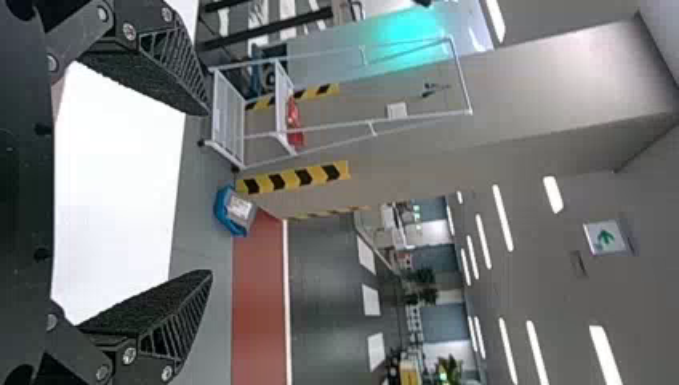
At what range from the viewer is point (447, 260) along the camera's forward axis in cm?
1301.6

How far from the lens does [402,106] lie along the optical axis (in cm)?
229.0

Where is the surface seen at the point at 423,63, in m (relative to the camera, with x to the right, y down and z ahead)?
(0.538, -0.872, 2.369)

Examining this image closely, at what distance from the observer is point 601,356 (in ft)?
10.590

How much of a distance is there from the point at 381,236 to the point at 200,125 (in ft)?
23.247

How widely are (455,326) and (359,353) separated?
818.7 cm

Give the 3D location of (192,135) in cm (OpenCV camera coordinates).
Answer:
(-88.1, -32.2, 201.1)

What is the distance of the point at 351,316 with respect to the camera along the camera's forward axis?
206.40 inches

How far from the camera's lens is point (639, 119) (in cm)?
192.9

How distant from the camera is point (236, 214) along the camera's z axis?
2.158 metres

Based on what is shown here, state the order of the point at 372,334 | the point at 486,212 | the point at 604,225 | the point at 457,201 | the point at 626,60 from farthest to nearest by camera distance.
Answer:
the point at 457,201, the point at 486,212, the point at 372,334, the point at 604,225, the point at 626,60

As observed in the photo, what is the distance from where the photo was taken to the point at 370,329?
6.621 meters

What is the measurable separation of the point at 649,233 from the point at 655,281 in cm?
33.7

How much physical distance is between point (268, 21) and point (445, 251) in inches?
445.06

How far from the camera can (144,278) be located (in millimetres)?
471

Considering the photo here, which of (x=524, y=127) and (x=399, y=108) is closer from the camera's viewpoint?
(x=524, y=127)

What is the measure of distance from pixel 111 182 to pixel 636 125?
2538 mm

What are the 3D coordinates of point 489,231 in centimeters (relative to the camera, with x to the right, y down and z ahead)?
(304.1, 85.7, 729.9)

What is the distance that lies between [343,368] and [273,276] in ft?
7.407

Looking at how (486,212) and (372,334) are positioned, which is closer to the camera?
(372,334)

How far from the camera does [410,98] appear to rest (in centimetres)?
229.4

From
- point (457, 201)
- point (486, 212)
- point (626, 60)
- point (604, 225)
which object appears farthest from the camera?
point (457, 201)

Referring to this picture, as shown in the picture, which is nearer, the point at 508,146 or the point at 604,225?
the point at 508,146
